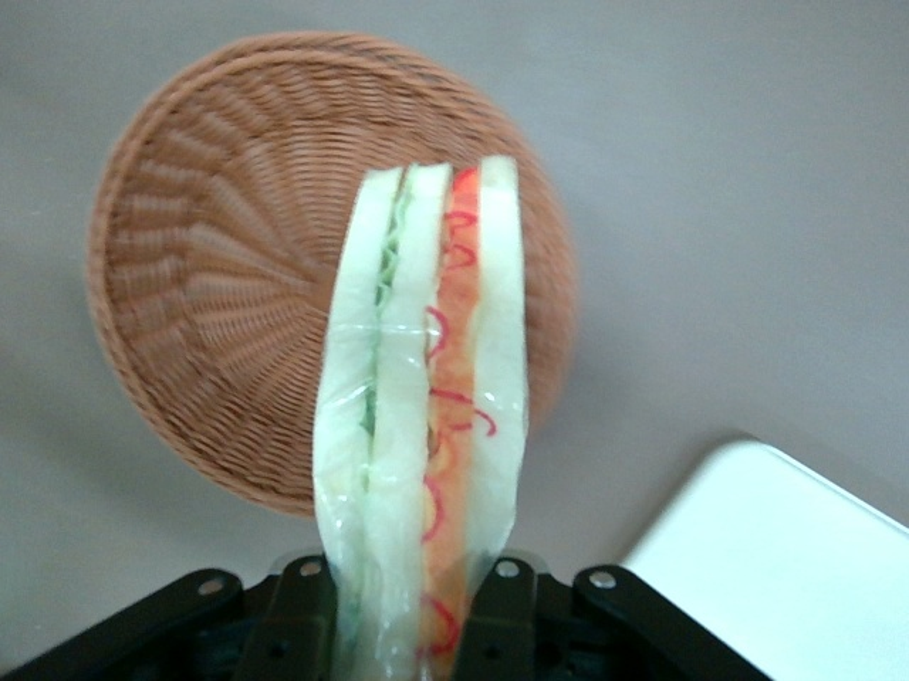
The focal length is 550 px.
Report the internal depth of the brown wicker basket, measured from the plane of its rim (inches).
1.9 inches
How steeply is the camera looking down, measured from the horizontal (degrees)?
75°
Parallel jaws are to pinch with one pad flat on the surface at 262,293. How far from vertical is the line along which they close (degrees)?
2°
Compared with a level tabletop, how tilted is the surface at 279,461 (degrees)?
52°
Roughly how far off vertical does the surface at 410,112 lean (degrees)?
28°
